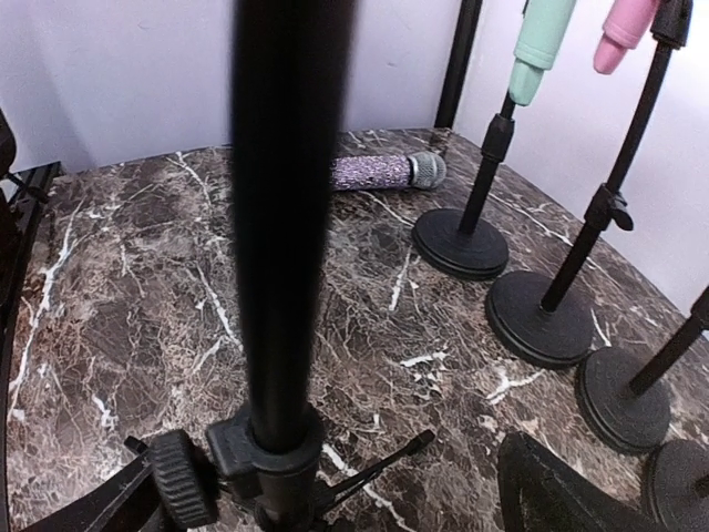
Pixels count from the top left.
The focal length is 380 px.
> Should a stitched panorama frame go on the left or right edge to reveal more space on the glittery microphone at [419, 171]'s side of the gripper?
Right
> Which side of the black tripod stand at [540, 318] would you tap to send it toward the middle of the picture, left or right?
Right
